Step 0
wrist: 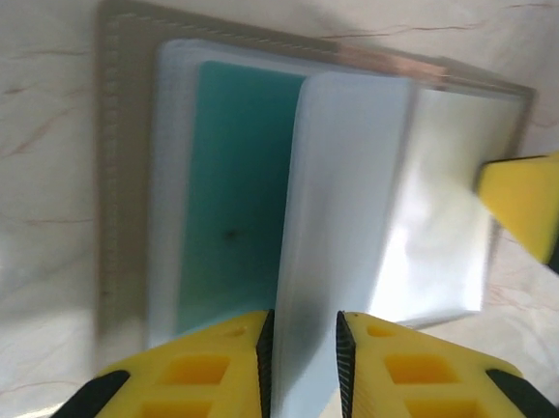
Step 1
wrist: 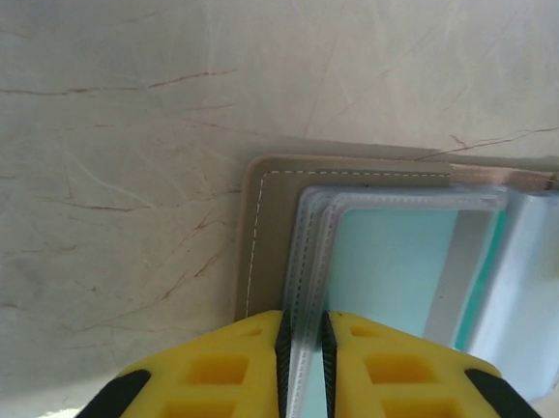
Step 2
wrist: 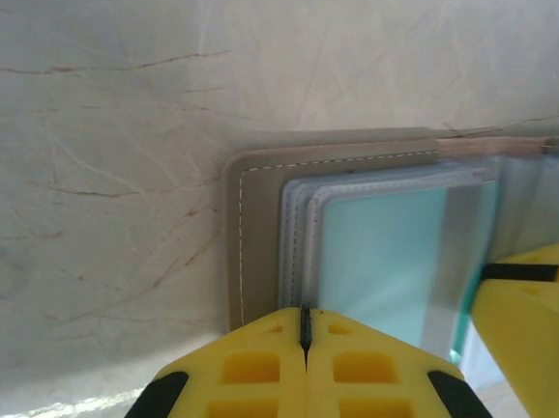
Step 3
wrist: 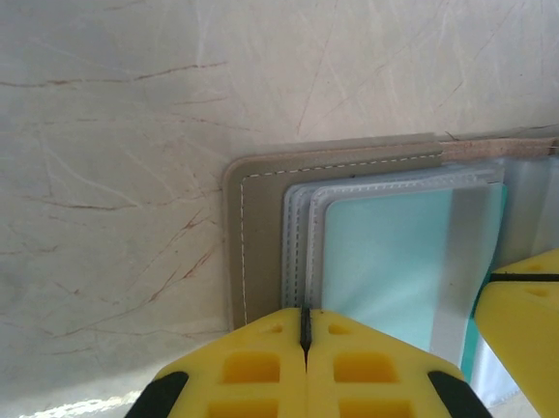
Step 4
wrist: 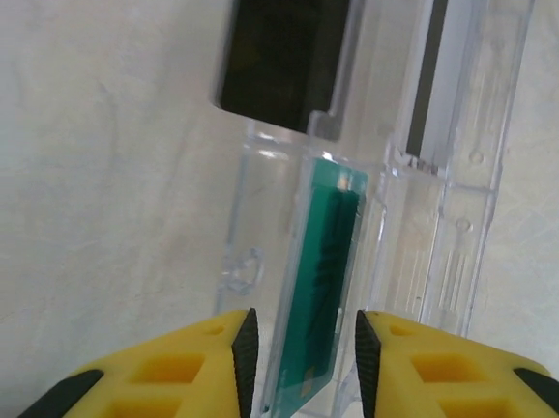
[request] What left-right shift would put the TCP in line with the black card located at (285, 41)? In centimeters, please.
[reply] left 0.7 cm
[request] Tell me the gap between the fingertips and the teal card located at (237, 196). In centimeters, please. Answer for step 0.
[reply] 4.0 cm
